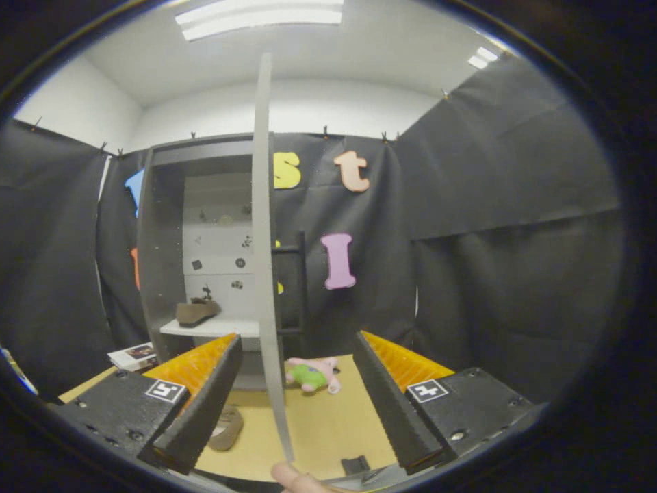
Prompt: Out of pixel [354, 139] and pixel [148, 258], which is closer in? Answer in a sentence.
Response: Pixel [148, 258] is nearer.

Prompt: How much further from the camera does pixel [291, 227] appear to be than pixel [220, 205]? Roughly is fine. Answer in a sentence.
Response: Depth difference is 264 mm.

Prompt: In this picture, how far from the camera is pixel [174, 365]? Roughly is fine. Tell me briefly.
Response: Roughly 78 mm.

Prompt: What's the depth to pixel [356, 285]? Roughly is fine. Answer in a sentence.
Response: The depth is 1041 mm.

